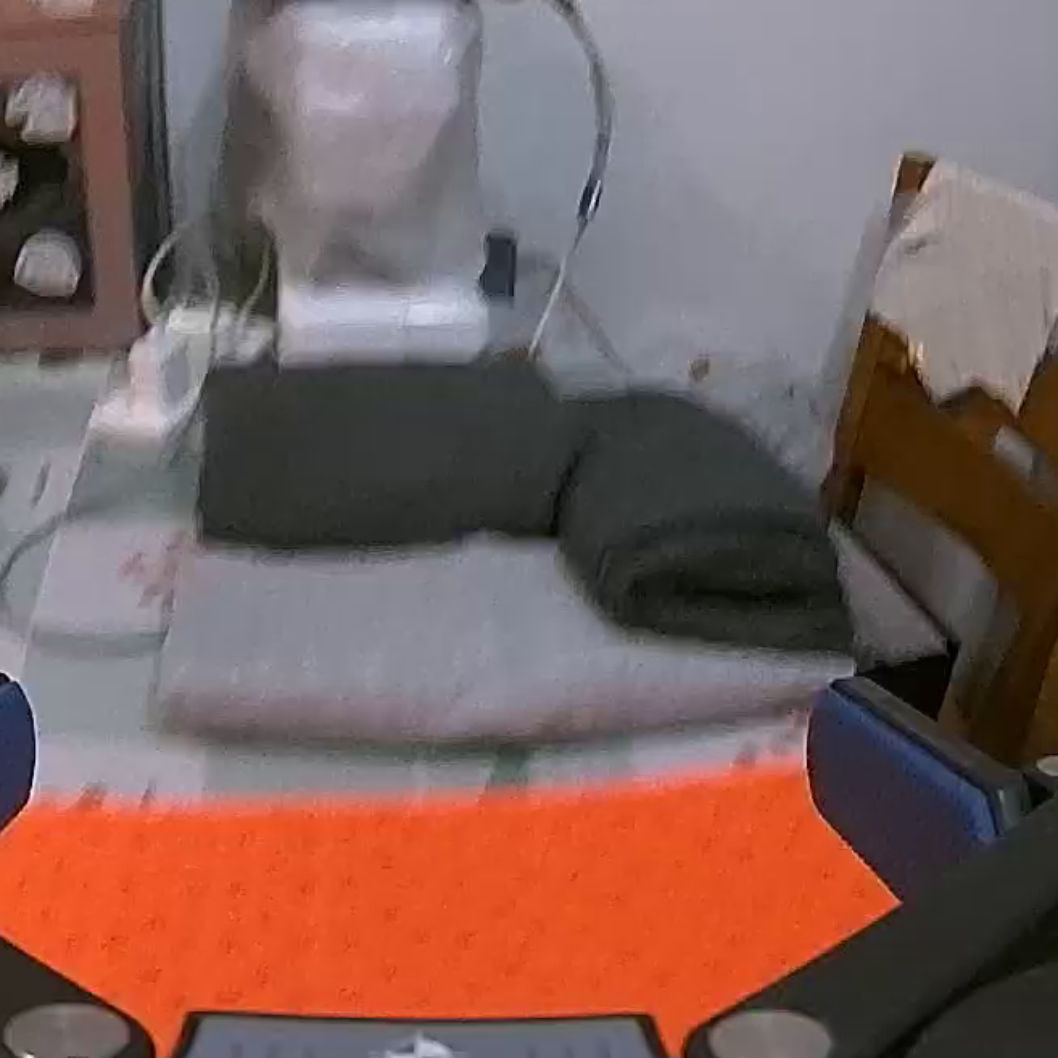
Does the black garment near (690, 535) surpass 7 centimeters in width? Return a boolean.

true

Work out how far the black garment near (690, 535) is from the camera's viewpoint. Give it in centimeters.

55.1

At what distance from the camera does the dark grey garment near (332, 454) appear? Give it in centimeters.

61.6

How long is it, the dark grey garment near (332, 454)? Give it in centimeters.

19.0

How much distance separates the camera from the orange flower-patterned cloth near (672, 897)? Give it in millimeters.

438

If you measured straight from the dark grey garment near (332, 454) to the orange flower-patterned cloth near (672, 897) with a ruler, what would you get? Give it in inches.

11.2

